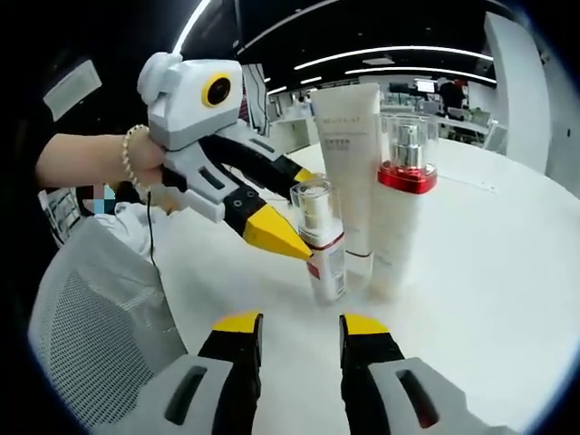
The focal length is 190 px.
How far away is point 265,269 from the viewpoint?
24.3 cm

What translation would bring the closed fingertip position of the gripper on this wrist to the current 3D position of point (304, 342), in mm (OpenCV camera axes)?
(-9, 53, 27)

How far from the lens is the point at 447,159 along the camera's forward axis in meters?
0.465

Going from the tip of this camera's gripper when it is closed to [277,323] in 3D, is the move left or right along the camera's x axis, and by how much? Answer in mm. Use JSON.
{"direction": "left", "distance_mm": 35}

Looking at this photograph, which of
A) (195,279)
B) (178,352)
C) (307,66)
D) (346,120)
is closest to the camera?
(346,120)

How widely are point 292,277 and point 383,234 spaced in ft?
0.417

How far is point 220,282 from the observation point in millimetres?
236

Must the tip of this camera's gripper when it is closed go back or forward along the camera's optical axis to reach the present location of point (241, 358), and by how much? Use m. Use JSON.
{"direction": "back", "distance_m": 0.068}

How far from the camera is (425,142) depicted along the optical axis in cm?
9.1

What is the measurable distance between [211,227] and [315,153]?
0.481 meters

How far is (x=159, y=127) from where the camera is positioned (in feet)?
0.307

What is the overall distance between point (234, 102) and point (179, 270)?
0.274 m

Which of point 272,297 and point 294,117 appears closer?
point 272,297

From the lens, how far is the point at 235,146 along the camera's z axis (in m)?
0.150

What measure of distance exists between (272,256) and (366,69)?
6.066m

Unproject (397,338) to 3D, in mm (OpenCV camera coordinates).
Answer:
(87, 102, 136)

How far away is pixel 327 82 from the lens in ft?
14.166

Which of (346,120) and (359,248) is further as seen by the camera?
(359,248)

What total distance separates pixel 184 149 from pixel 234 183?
52mm

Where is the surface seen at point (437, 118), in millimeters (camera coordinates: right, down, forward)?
(1842, -1466, 1791)

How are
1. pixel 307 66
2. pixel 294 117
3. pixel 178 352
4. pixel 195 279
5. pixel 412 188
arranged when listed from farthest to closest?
pixel 307 66 → pixel 294 117 → pixel 195 279 → pixel 178 352 → pixel 412 188

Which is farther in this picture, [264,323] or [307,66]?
[307,66]

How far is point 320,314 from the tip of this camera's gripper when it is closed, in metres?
0.060

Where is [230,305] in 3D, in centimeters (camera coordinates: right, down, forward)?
(-8.4, 9.5, 20.2)

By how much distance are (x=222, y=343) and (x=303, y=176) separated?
13.8cm

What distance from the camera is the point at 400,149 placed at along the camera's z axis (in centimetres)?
10.1

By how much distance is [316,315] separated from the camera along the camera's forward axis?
176 millimetres
